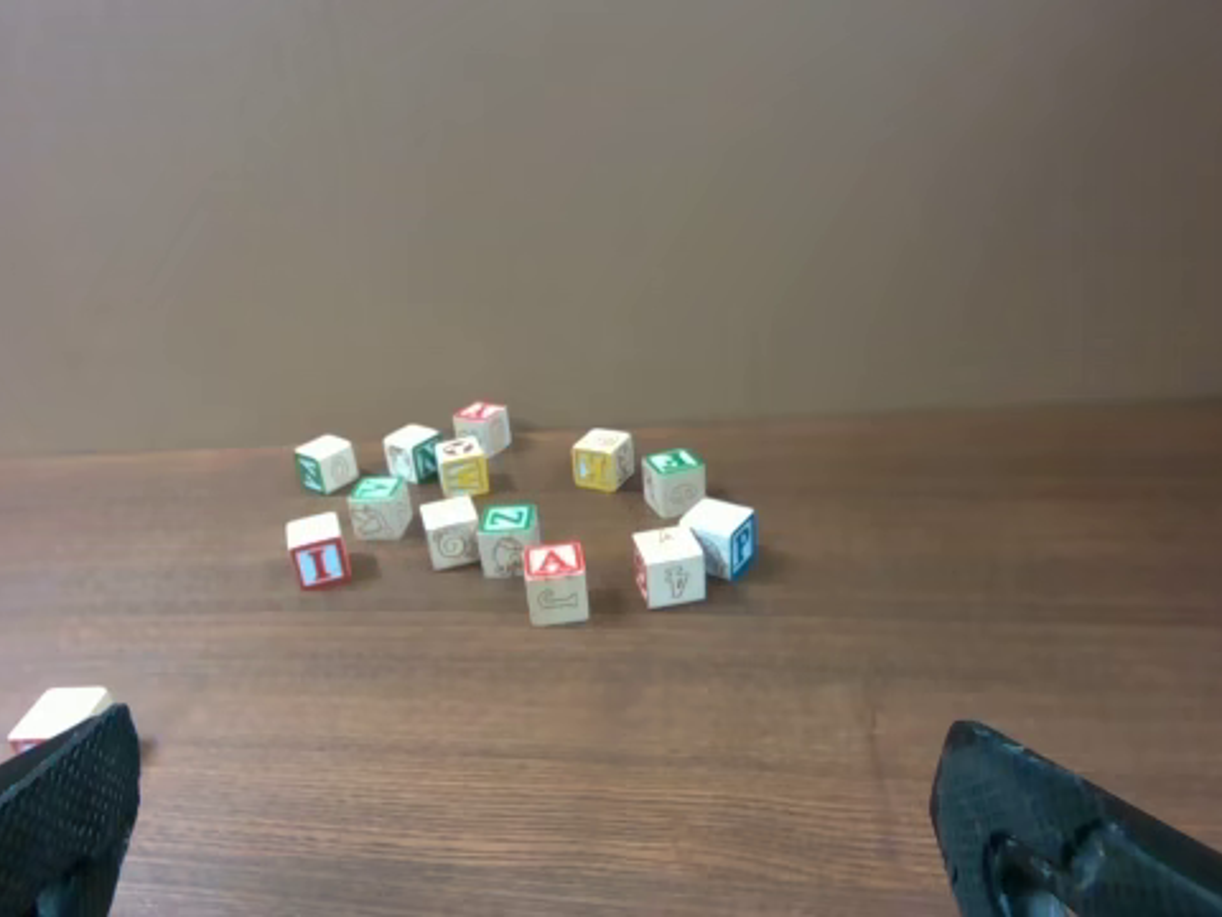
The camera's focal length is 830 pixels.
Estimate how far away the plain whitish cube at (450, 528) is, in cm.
49.0
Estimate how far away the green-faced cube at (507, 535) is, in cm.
46.8
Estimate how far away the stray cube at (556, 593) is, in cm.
42.6
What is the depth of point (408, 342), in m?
0.63
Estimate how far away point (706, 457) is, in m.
0.57
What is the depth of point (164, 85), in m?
0.57
